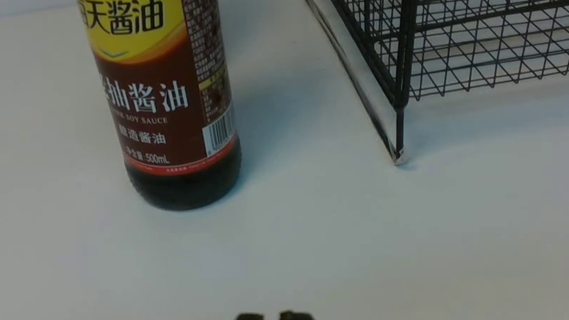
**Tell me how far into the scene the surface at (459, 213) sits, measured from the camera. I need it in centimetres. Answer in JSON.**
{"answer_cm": 33.3}

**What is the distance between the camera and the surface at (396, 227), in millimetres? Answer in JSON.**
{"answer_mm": 327}

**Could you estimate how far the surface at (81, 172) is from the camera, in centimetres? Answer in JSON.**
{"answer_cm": 37.8}

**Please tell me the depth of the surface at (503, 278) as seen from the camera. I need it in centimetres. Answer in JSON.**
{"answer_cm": 29.8}

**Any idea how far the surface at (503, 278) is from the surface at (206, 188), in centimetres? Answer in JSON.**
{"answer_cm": 15.3}

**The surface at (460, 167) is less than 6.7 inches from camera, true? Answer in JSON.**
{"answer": false}

